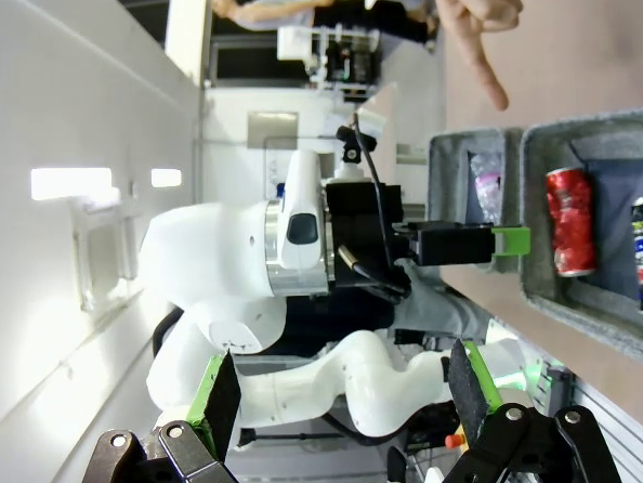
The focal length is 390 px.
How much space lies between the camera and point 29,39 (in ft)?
5.15

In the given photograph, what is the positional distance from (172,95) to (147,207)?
5.374ft

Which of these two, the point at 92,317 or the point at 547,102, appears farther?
the point at 92,317

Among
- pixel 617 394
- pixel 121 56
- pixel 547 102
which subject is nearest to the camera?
pixel 617 394

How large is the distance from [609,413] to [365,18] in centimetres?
315.4

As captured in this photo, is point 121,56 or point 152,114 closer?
point 121,56

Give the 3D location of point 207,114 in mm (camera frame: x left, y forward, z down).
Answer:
(1806, 5921, -2027)

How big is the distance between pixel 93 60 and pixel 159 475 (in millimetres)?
3158

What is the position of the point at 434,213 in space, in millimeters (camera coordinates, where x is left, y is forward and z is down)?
(-236, 808, -58)

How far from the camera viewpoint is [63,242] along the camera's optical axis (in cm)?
219.8

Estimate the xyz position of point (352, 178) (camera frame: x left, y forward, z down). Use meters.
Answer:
(-0.026, 0.339, -0.055)

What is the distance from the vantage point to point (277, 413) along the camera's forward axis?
29.15 inches

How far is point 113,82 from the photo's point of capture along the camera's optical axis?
2.79 meters

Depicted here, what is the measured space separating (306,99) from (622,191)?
6092 mm

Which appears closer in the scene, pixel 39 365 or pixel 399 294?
pixel 399 294

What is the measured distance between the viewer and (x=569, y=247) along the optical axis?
40.7 cm

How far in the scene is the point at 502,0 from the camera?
0.900 feet

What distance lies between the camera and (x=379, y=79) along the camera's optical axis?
4.79 m

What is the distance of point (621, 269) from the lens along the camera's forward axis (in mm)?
362

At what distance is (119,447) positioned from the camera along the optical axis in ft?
0.29

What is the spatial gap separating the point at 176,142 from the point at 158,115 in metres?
0.78

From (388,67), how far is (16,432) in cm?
489.3

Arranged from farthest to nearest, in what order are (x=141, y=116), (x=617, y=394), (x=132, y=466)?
(x=141, y=116) > (x=617, y=394) > (x=132, y=466)
